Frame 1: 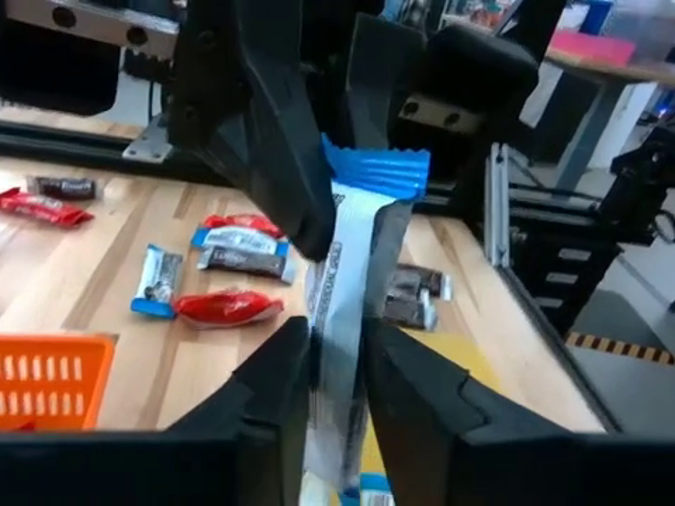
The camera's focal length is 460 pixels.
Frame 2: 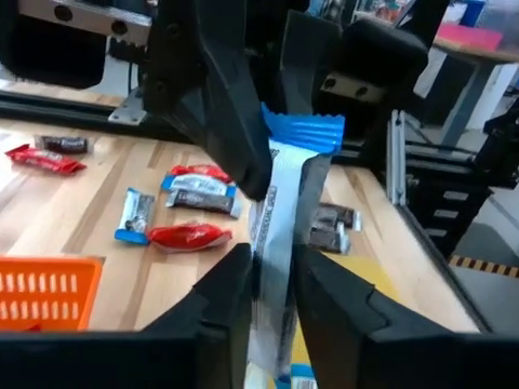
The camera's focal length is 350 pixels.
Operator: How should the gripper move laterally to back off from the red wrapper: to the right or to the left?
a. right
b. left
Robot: a
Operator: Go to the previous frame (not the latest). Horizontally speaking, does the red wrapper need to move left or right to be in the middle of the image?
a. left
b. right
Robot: b
